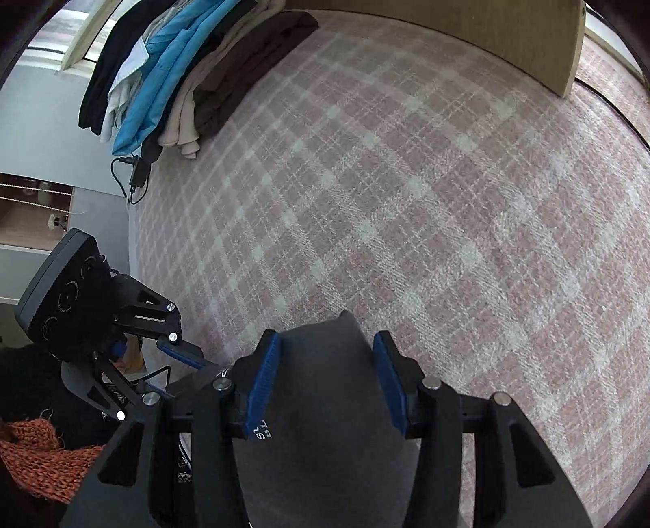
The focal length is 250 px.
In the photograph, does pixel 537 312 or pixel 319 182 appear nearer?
pixel 537 312

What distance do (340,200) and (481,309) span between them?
10.4 centimetres

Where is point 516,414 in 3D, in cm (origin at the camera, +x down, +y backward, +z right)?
(4.5, -5.2, 6.0)

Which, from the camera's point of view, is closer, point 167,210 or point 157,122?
point 157,122

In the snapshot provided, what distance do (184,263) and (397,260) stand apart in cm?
24.2

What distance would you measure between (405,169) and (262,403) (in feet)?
0.449

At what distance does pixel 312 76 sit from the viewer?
0.179 m

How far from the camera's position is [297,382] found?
12.4 cm

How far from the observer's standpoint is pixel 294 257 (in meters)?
0.170

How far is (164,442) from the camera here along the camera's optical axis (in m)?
0.049

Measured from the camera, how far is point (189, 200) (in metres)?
0.273

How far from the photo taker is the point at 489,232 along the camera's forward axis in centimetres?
10.3

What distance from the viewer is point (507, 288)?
0.317ft

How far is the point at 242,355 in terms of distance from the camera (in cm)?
19.1

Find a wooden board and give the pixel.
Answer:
(487, 36)

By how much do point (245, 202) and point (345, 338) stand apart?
0.482 ft

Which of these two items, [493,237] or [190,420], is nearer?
[190,420]

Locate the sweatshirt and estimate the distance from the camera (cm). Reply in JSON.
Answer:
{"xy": [325, 426], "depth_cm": 11.3}

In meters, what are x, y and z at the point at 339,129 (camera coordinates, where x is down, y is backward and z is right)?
(-0.101, -0.158, 0.010)
